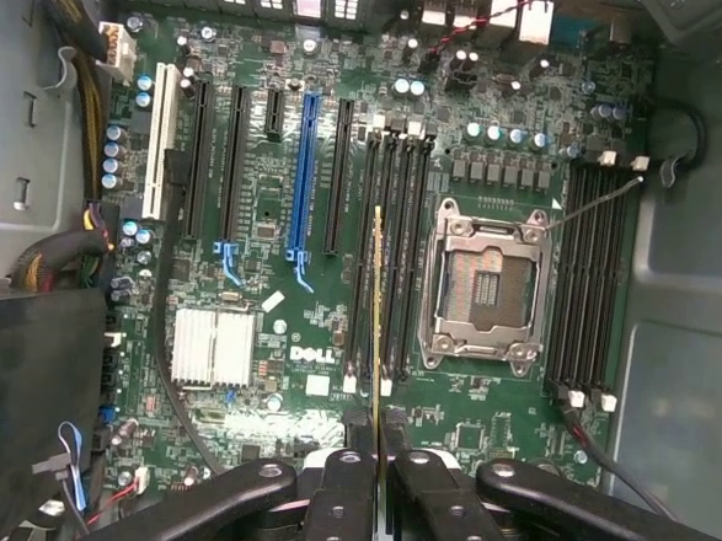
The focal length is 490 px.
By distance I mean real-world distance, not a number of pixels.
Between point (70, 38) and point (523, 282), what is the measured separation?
0.269 metres

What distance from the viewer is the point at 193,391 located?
28.3 cm

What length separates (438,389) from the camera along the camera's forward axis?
29.6 centimetres

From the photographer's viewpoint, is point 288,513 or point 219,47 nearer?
point 288,513

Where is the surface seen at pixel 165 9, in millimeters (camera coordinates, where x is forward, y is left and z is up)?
(276, 113, 151)

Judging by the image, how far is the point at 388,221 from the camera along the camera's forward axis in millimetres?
288

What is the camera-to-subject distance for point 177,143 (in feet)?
0.912

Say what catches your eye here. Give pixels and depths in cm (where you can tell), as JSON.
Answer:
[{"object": "motherboard", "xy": [268, 246], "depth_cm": 28.5}, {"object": "ram", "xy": [376, 321]}, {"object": "empty silver processor socket", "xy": [482, 288], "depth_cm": 29.4}]

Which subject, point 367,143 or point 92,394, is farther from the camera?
point 367,143

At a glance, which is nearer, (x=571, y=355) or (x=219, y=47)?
(x=219, y=47)

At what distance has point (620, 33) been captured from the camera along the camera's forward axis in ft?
0.899

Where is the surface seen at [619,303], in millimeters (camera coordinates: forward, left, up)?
(304, -162, -20)

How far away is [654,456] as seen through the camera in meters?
0.269

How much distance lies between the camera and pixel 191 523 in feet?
0.265

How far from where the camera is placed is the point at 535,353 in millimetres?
296

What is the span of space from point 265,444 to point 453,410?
11.6 centimetres

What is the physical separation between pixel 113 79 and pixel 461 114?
0.667 feet

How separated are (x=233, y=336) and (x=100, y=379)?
73 mm
